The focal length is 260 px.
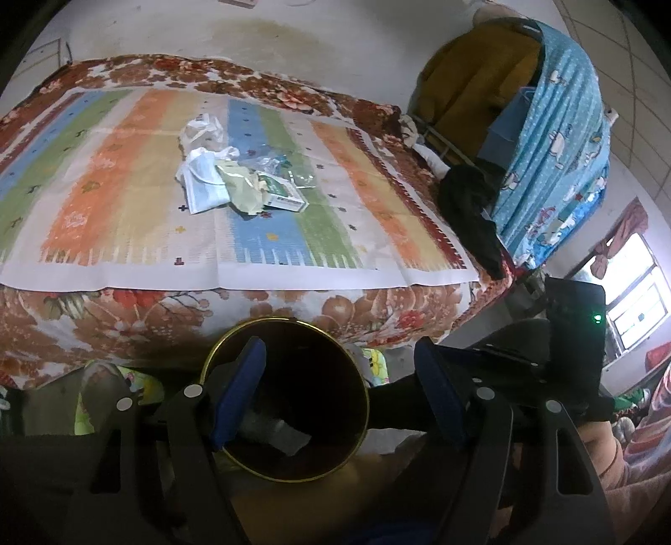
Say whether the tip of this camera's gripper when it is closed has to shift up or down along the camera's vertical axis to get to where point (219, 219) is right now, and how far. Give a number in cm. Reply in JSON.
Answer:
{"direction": "up", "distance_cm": 12.5}

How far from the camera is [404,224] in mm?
658

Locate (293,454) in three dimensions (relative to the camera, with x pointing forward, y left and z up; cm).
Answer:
(38.7, 8.3, -32.3)

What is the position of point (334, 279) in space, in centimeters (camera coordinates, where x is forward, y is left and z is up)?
(41.3, 0.8, -0.3)

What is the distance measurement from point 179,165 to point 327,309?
39.8 centimetres

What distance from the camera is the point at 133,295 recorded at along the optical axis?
0.237m

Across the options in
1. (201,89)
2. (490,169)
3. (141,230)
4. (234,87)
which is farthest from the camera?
(490,169)

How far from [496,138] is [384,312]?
106.6cm

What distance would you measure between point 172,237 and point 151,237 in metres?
0.033

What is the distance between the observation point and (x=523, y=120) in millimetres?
727

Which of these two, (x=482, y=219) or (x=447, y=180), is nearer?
(x=482, y=219)

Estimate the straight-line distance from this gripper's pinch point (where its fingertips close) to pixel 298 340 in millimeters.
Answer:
308

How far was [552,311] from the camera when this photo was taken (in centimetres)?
16.6

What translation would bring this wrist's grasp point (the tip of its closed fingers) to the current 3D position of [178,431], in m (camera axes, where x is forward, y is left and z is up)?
(-0.075, 0.047, -0.011)

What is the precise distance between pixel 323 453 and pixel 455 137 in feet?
4.735

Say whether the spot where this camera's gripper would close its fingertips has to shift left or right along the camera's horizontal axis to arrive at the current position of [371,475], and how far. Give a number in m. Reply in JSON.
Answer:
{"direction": "right", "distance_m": 0.051}

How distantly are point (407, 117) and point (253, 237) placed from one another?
54.50 inches

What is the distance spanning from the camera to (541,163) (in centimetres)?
76.2

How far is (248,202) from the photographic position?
1.236 feet

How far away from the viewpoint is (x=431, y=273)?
0.581m

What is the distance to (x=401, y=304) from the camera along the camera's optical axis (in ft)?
1.685

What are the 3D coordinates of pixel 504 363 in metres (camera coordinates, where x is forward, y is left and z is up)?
(0.191, -0.151, -0.078)

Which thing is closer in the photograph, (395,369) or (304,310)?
(304,310)

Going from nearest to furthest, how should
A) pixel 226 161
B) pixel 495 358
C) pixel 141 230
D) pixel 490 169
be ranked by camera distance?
pixel 495 358 → pixel 141 230 → pixel 226 161 → pixel 490 169

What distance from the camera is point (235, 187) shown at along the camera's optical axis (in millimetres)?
366

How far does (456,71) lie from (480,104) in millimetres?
308

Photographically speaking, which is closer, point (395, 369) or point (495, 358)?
point (495, 358)
